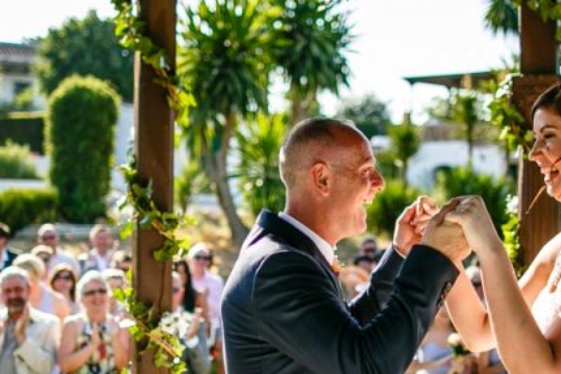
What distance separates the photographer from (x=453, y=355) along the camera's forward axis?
259 inches

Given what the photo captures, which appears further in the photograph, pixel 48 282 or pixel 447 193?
pixel 447 193

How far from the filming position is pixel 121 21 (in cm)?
363

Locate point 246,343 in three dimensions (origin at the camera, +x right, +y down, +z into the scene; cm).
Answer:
(-9, 44, 224)

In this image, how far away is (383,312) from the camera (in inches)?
81.6

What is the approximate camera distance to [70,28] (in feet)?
168

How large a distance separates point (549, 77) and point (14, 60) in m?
58.6

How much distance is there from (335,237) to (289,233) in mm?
222

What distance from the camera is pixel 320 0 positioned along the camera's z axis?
3.91m

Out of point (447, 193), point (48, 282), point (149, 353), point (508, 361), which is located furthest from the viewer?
point (447, 193)

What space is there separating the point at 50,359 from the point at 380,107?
50554 mm

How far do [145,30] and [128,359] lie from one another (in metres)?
3.48

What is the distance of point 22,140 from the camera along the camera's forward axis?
3856 centimetres

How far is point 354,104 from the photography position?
54167 mm

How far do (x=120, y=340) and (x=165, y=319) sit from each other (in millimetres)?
2752

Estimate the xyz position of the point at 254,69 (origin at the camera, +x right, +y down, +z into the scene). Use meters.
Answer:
(-0.56, -2.59, 17.90)

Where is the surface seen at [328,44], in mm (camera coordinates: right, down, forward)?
(1140, -3315, 18892)

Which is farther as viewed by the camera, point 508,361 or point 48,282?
point 48,282

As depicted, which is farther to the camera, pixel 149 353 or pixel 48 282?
pixel 48 282

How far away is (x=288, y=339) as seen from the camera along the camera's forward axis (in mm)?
2097

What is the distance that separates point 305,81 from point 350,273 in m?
9.84

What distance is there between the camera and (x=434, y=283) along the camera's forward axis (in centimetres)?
211

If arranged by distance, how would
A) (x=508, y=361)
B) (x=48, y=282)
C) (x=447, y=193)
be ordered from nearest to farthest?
1. (x=508, y=361)
2. (x=48, y=282)
3. (x=447, y=193)
